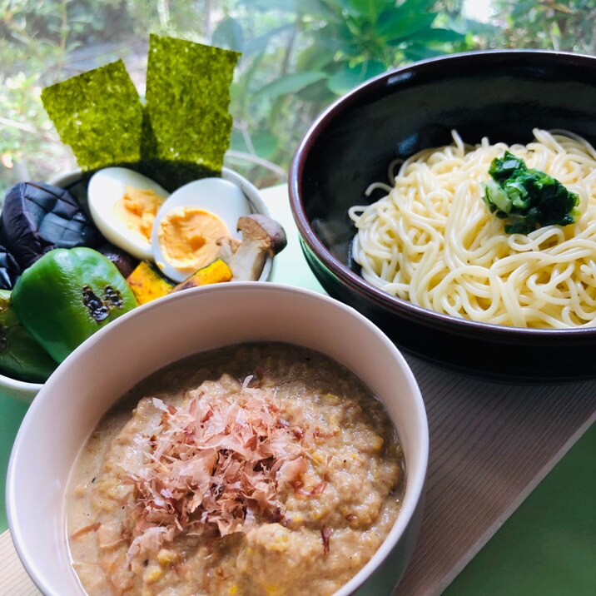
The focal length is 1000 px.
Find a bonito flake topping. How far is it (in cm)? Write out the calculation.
Pixel: (213, 466)
Edges: (128, 551), (281, 418)
Apparent size = √((281 - 128)² + (551 - 418)²) = 203 px
Real size ≈ 6.9 cm
Depth = focal length · real size / apparent size = 1000 · 6.9 / 203 = 34.0 cm
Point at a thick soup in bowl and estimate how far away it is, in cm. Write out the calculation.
Pixel: (236, 479)
Edges: (67, 517), (396, 442)
Apparent size = √((396 - 67)² + (517 - 442)²) = 337 px
Real size ≈ 11.6 cm
Depth = focal length · real size / apparent size = 1000 · 11.6 / 337 = 34.4 cm
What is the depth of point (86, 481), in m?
0.36
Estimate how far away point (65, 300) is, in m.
0.43
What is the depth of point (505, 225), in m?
0.43
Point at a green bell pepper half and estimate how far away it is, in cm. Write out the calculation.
Pixel: (69, 297)
Edges: (21, 320), (121, 275)
Apparent size = √((121 - 21)² + (320 - 275)²) = 110 px
Real size ≈ 4.7 cm
Depth = focal length · real size / apparent size = 1000 · 4.7 / 110 = 42.7 cm
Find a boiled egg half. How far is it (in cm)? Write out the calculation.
Pixel: (196, 225)
Edges: (160, 268), (232, 182)
Apparent size = √((232 - 160)² + (268 - 182)²) = 112 px
Real size ≈ 5.6 cm
Depth = focal length · real size / apparent size = 1000 · 5.6 / 112 = 50.0 cm
